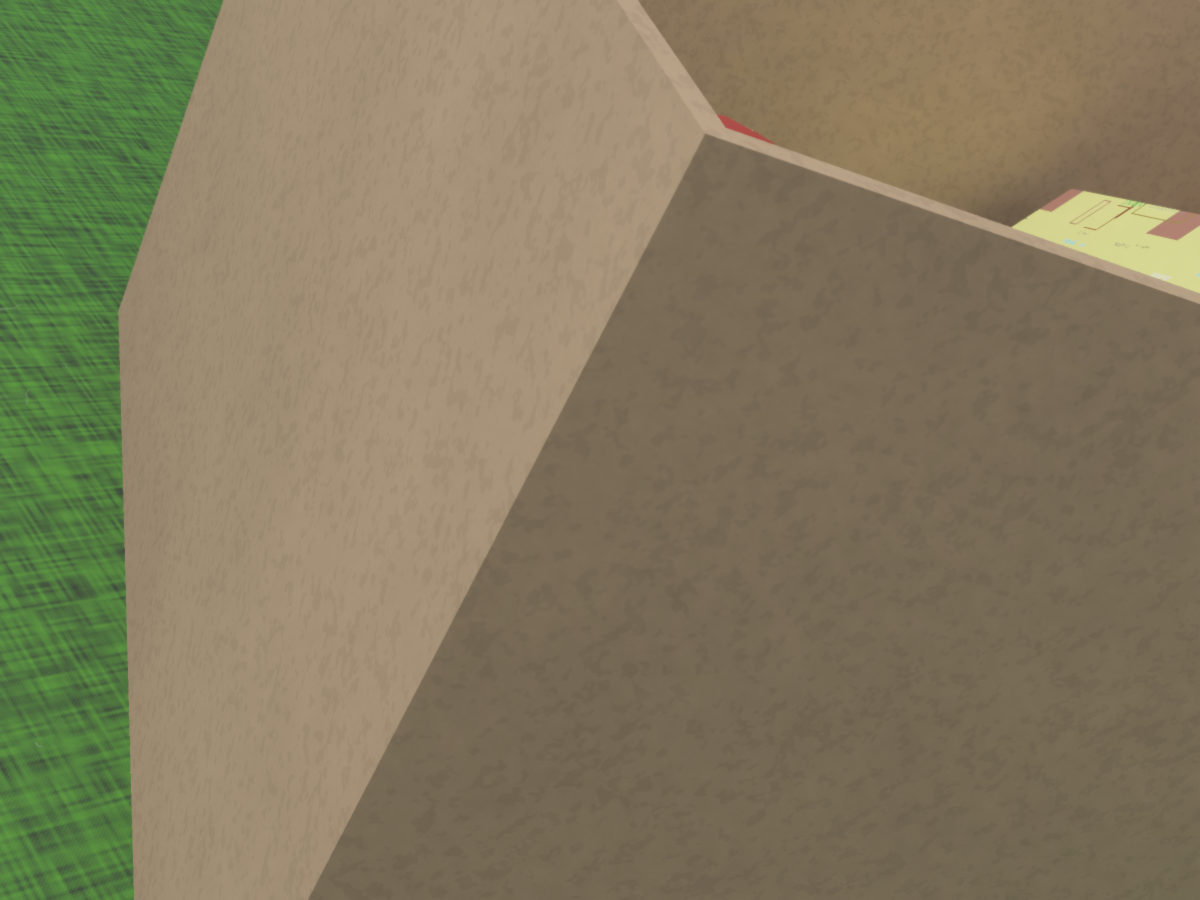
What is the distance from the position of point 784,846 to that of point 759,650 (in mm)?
48

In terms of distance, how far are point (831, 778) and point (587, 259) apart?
4.00 inches

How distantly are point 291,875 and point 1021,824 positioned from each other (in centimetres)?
12.3

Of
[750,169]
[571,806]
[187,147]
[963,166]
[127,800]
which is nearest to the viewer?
[750,169]

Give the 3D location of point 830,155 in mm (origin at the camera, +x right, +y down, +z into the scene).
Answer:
(78, -99, 534)

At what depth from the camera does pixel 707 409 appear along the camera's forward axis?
0.653ft

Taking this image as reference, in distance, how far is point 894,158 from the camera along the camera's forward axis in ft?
1.78

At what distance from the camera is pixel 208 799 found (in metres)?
0.30

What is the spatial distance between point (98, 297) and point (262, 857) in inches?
11.56

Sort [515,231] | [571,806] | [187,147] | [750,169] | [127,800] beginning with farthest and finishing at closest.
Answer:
[187,147] → [127,800] → [571,806] → [515,231] → [750,169]

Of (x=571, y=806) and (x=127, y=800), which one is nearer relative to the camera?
(x=571, y=806)

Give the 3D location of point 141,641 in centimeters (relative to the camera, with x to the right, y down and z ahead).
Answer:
(-10.9, 4.6, 37.7)

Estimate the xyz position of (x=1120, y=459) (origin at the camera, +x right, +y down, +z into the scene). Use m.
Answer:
(0.073, 0.001, 0.224)

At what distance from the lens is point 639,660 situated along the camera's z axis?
22.4 cm

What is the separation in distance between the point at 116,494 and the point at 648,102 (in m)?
0.29

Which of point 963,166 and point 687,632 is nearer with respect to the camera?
point 687,632

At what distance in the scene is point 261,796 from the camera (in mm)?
269

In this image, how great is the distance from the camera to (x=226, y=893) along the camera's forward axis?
27.5 cm

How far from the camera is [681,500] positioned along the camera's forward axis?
0.681ft

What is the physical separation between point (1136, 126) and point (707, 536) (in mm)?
407

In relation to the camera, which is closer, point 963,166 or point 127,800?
point 127,800

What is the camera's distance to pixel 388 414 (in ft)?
0.82

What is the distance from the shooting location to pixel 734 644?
0.23m
